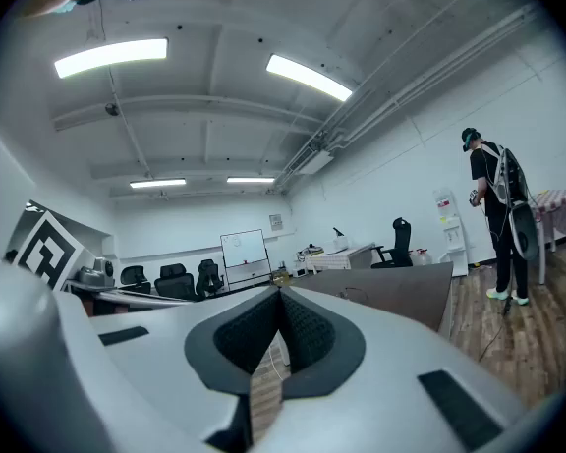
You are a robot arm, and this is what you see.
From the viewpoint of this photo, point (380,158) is 8.0 feet away.
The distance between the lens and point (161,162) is 8.7 feet.
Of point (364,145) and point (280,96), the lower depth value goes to point (280,96).
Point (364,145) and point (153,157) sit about 15.0 feet from each other.
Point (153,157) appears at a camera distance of 7.9 feet.
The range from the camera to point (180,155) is 8.9 feet.
